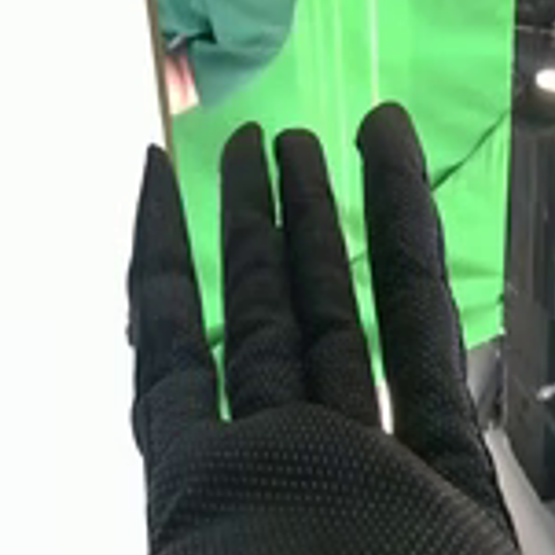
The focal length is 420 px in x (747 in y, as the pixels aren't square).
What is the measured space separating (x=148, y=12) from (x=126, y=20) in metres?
0.088

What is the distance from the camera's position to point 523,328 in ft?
9.618

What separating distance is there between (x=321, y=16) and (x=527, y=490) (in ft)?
8.850

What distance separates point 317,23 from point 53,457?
1.385m

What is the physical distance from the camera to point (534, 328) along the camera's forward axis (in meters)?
2.821

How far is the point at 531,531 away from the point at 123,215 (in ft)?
10.765

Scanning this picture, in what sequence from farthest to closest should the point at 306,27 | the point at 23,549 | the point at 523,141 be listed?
the point at 523,141
the point at 306,27
the point at 23,549

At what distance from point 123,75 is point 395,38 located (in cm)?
127.8

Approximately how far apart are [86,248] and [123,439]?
8.8 centimetres

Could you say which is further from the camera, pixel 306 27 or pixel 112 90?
pixel 306 27

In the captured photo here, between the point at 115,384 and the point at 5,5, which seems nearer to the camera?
the point at 5,5

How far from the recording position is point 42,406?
0.216 metres

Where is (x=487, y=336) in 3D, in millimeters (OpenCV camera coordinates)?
(873, 137, 1693)

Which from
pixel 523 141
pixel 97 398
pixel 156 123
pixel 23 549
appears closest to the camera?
pixel 23 549

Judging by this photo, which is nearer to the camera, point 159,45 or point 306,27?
point 159,45

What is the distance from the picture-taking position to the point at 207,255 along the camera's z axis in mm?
1539

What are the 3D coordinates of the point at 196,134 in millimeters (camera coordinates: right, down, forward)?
(-292, -294, 1512)

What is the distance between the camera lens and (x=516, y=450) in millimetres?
3180

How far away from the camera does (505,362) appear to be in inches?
125.62

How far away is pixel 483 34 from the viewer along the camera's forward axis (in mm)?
1443

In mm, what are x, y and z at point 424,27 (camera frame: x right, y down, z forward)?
(525, -503, 1445)

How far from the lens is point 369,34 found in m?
1.461

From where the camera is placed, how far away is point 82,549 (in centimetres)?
24.4
